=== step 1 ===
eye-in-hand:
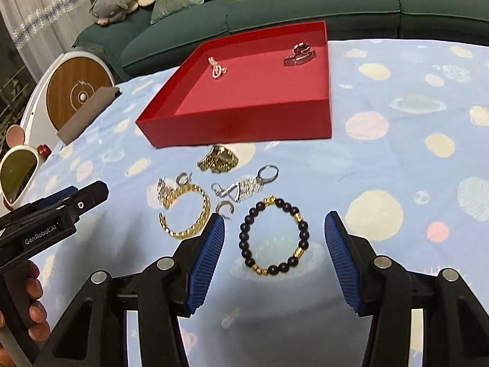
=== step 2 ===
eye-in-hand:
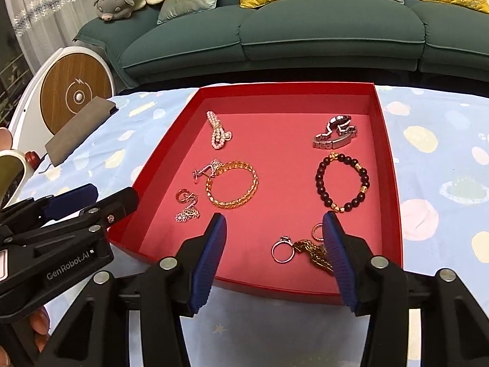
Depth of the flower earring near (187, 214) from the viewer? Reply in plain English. In this image, the depth of the flower earring near (187, 214) is roughly 23.4 cm.
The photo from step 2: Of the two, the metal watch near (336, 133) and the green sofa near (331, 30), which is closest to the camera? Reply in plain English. Depth-wise, of the metal watch near (336, 133) and the green sofa near (331, 30), the nearer is the metal watch.
